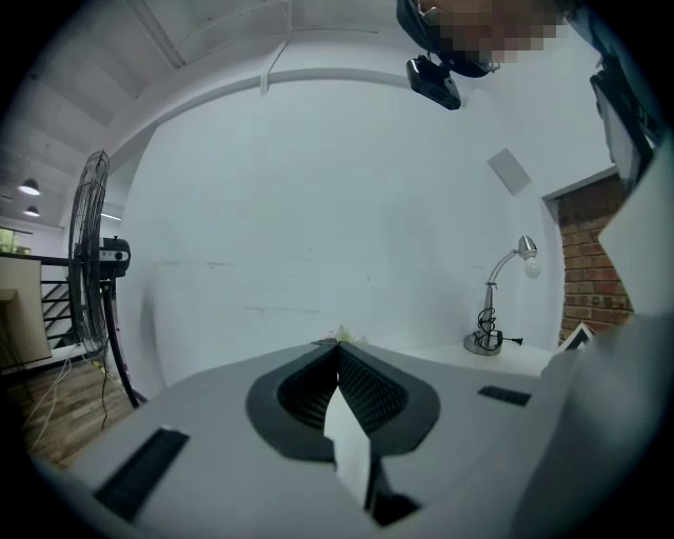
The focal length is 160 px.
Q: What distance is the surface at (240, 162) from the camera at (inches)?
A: 21.0
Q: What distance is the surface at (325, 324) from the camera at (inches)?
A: 19.9
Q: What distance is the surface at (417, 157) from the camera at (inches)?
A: 21.5
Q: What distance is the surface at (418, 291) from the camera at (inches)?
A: 20.4
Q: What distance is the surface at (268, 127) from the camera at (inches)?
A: 21.3
